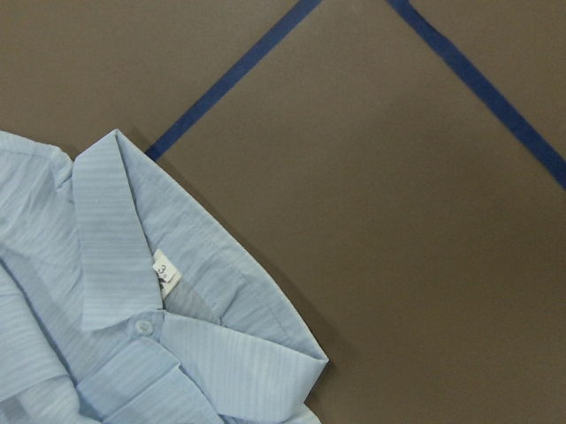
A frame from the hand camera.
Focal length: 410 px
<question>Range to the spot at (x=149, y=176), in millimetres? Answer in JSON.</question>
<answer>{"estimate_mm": 270}</answer>
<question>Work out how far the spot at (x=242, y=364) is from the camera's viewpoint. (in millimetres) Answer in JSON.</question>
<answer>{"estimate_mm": 253}</answer>
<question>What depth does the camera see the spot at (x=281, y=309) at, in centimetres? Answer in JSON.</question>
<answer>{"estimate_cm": 24.8}</answer>
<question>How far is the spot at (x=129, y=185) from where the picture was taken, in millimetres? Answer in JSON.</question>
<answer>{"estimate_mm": 273}</answer>
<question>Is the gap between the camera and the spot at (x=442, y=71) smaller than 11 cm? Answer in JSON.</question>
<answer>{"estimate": false}</answer>
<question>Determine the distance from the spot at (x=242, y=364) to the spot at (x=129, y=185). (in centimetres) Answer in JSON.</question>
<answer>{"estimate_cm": 13.7}</answer>
